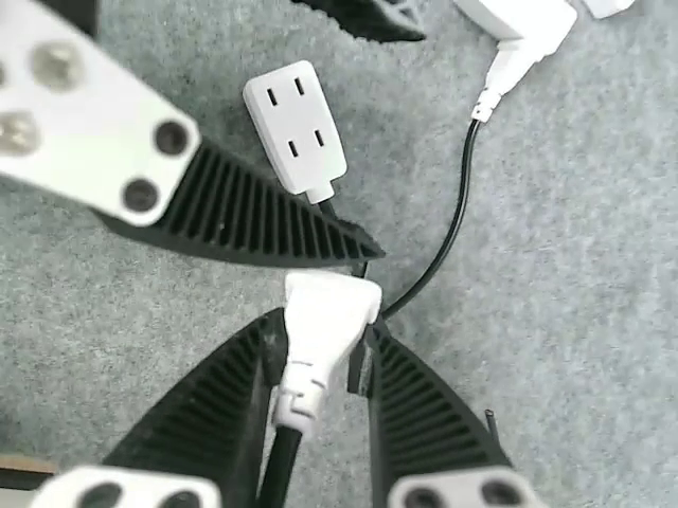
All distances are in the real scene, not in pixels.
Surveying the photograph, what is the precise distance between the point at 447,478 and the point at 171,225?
6.2 centimetres

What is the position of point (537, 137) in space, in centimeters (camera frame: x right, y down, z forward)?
(9.9, -6.2, 25.3)

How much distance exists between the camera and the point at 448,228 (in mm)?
247

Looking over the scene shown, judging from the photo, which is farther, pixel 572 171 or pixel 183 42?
pixel 572 171

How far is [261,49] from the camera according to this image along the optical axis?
8.15 inches

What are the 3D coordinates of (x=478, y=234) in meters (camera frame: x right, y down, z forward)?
(0.068, -0.011, 0.253)

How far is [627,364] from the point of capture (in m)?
0.30

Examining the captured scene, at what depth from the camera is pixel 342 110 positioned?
22.1cm

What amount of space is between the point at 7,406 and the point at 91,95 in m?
0.20

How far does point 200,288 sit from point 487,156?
6.16 inches

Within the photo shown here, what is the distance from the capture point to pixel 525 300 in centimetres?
26.8

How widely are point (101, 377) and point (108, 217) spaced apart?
167mm

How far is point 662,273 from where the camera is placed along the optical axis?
29.3 centimetres

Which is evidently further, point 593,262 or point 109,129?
point 593,262

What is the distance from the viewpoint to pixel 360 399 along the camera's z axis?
0.25 m

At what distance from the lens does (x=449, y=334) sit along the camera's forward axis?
25.8 cm

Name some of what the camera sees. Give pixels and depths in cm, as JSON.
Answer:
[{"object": "white outlet socket", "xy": [293, 124], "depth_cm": 19.7}, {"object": "white two-prong plug", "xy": [327, 318], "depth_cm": 11.5}]

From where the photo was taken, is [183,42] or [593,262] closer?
[183,42]
